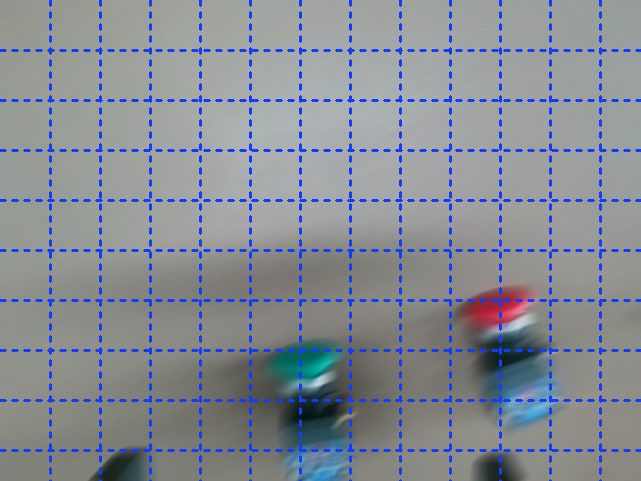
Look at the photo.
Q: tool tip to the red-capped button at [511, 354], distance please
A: 8.0 inches
